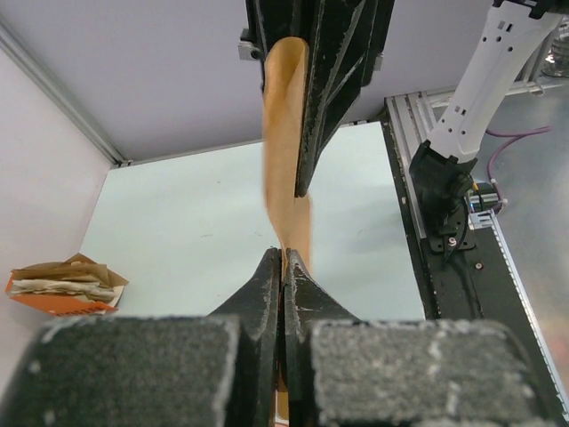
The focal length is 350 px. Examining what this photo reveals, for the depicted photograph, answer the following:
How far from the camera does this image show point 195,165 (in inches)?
33.37

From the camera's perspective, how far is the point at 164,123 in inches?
34.32

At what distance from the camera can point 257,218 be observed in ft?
2.344

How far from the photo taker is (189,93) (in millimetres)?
801

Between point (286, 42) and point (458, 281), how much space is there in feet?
1.722

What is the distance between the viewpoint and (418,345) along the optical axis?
0.109 ft

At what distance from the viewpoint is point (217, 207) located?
75.6cm

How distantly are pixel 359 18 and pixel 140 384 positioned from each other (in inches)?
6.05

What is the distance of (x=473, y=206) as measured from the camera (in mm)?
605

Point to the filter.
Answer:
(286, 142)

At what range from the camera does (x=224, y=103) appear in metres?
0.825

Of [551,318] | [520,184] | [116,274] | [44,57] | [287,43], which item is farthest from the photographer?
[44,57]

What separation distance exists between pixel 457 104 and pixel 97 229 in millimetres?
774

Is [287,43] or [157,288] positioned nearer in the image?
[287,43]

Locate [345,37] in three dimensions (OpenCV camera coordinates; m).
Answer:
(0.023, -0.071, 0.138)

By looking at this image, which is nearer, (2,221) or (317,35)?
(317,35)

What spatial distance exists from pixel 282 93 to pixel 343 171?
24.28 inches

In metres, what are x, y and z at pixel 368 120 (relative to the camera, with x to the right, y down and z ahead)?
(0.197, -0.233, 0.845)
